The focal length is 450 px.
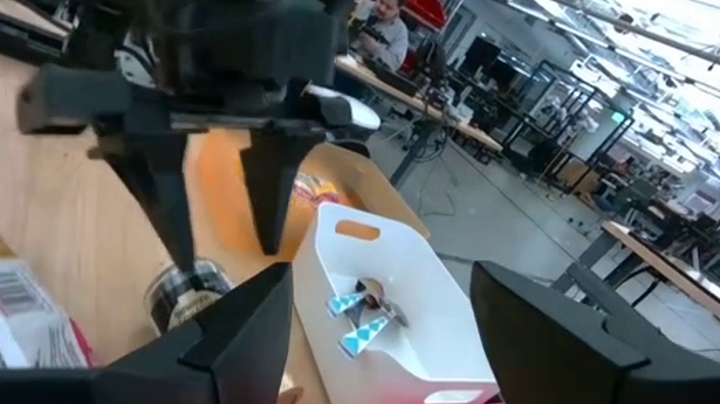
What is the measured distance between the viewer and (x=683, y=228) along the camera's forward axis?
2536 mm

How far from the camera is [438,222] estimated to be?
349.4 cm

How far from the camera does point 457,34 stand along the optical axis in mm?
5240

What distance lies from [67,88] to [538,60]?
5789 mm

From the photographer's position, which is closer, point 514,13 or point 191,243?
point 191,243

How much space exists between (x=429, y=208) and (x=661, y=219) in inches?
62.11

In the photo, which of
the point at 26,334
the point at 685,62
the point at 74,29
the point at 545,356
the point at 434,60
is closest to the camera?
the point at 545,356

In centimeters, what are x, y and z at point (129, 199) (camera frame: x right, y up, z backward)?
(-21.1, 0.3, -39.4)

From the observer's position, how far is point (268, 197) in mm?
269

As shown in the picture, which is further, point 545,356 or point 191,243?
point 191,243

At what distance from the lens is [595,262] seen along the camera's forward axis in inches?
101.02

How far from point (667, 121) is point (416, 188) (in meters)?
3.17

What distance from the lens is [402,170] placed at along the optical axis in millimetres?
3233

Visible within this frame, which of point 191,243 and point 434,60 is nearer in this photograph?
point 191,243

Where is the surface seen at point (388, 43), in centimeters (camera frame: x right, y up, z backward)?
(18.4, 103.6, -289.4)

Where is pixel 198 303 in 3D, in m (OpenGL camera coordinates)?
(-0.100, -0.063, -0.268)

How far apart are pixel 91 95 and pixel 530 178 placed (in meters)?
5.83

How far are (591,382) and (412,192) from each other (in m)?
3.69

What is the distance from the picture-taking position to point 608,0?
194.93 inches

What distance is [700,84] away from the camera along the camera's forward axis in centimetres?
475.3

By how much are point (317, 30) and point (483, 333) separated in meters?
0.16

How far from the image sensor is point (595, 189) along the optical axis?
17.631 ft

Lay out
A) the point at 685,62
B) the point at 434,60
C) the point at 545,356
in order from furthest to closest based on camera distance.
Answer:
the point at 685,62 > the point at 434,60 > the point at 545,356
